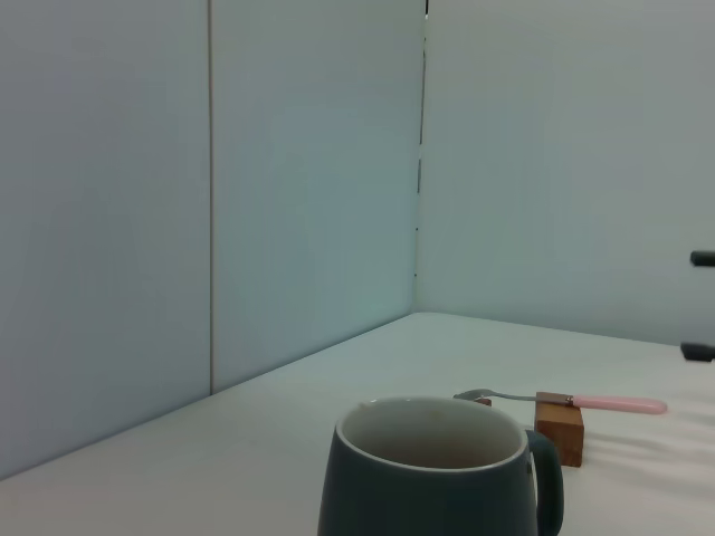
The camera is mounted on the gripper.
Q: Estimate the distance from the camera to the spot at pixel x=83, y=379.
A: 48.0 cm
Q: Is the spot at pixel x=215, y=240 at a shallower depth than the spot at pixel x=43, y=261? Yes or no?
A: no
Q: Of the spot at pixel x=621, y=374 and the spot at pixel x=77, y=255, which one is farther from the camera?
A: the spot at pixel x=621, y=374
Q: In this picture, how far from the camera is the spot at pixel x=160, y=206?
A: 52.6 cm
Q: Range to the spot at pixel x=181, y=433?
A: 51.4 cm
